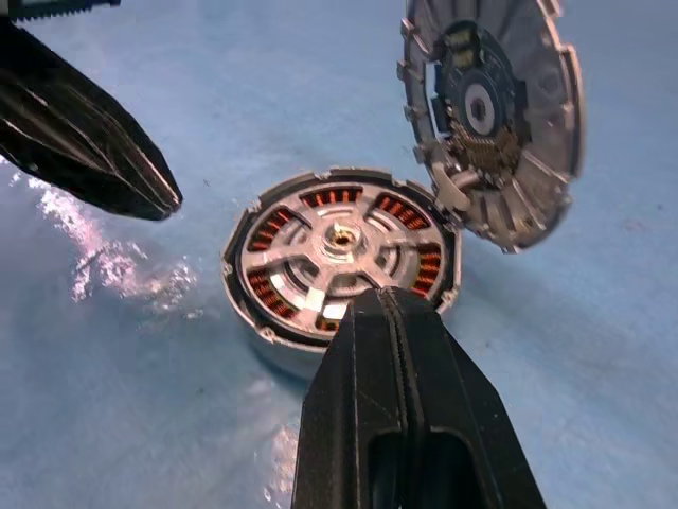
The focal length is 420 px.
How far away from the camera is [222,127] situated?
11.37 inches

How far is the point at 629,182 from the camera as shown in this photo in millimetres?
228

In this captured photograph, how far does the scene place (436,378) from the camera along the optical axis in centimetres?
6.7

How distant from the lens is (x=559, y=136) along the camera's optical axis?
107 mm

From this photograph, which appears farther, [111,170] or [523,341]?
[523,341]

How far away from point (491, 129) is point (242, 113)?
21.0 cm

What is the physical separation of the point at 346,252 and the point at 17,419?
148 mm

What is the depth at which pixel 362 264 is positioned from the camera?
16.7cm

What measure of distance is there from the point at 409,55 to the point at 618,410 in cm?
15.4

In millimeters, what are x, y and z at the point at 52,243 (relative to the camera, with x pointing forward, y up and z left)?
(226, 7, 155)

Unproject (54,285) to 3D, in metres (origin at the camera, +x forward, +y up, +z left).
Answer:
(0.207, -0.015, 0.141)

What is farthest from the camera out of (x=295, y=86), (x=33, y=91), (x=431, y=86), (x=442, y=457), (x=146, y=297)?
(x=295, y=86)

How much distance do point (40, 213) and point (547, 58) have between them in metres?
0.266

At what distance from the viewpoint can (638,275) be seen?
190 mm

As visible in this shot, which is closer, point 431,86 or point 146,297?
point 431,86

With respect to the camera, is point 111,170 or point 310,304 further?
point 310,304

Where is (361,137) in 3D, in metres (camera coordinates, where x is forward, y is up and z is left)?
(0.278, 0.079, -0.017)

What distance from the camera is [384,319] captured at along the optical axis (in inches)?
3.13

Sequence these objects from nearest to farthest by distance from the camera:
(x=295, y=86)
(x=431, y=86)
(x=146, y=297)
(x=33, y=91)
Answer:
(x=33, y=91)
(x=431, y=86)
(x=146, y=297)
(x=295, y=86)

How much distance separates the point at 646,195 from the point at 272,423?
222mm

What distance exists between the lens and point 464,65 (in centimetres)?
13.7

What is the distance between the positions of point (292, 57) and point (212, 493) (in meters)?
0.324

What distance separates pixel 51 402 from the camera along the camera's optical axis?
0.169 meters
